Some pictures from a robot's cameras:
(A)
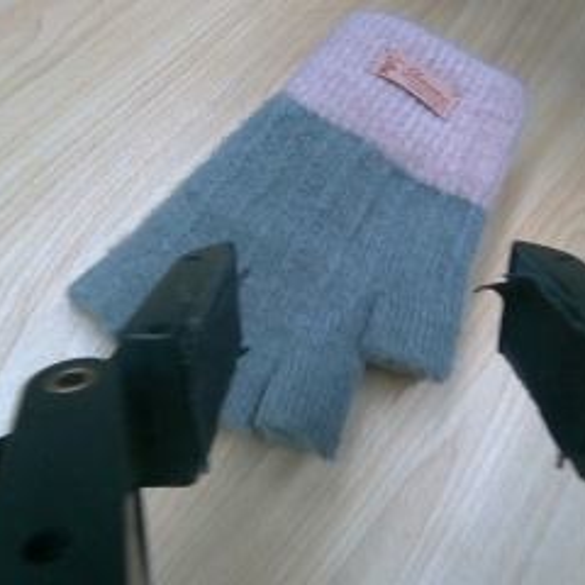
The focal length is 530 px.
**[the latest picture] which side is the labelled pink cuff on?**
Right

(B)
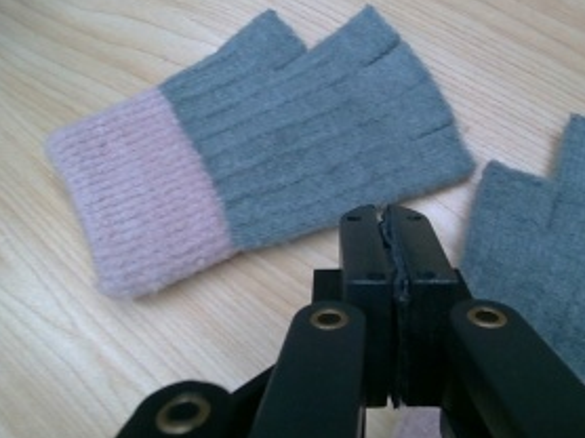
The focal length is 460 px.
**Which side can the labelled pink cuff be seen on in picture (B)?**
Left

